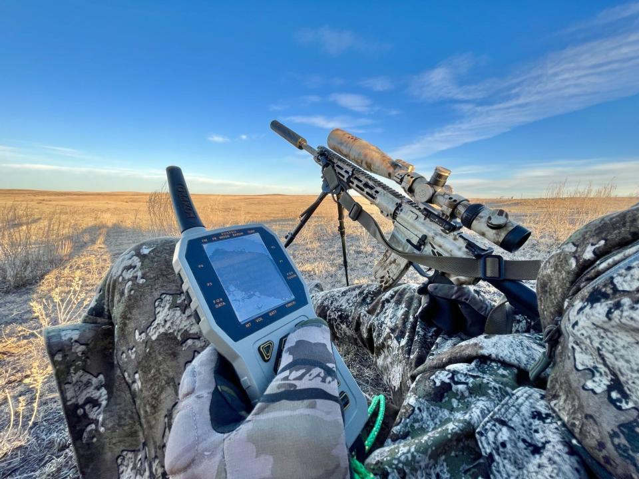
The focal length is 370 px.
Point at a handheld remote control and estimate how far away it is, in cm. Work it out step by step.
Location: (248, 300)
Edge pixels: (166, 168), (354, 440)
Size in the image = √((354 − 166)² + (440 − 168)²) = 331 px
True size ≈ 26.3 cm
Depth = focal length × true size ÷ size in the image = 370 × 26.3 ÷ 331 = 29.4 cm
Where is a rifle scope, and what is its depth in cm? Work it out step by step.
Location: (431, 190)
Edge pixels: (329, 134), (525, 242)
Size in the image = √((525 − 329)² + (242 − 134)²) = 224 px
True size ≈ 36.1 cm
Depth = focal length × true size ÷ size in the image = 370 × 36.1 ÷ 224 = 59.6 cm
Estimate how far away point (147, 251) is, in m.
0.395
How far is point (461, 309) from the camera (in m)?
0.413
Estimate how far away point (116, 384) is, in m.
0.373
